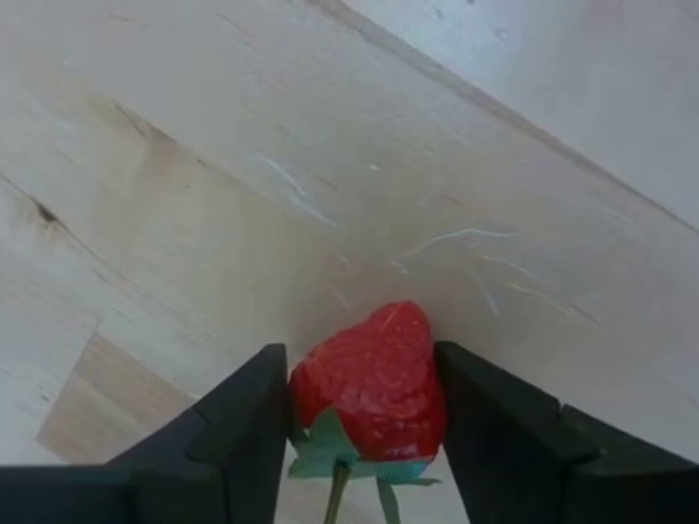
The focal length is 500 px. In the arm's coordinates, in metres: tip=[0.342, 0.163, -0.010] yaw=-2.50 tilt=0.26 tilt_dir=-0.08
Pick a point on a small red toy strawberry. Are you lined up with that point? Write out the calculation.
Small red toy strawberry: at (366, 394)
Going straight down, the gripper lands at: (360, 359)
Gap right in the image ≈ 0.003 m
Gap up in the image ≈ 0.001 m
Image right, in the arm's axes = (cos(yaw), sin(yaw)) = (cos(-2.50), sin(-2.50)) = (-0.801, -0.598)
Image up, in the arm's axes = (-sin(yaw), cos(yaw)) = (0.598, -0.801)
Move = gap right × image right + gap up × image up = 0.003 × (-0.801, -0.598) + 0.001 × (0.598, -0.801) = (-0.002, -0.003) m
Goal = tip + move = (0.342, 0.163) + (-0.002, -0.003) = (0.340, 0.160) m
Length of the move = √((-0.002)² + (-0.003)²) = 0.004 m
Lined up (within 0.02 m)? 0.004 < 0.02, so yes
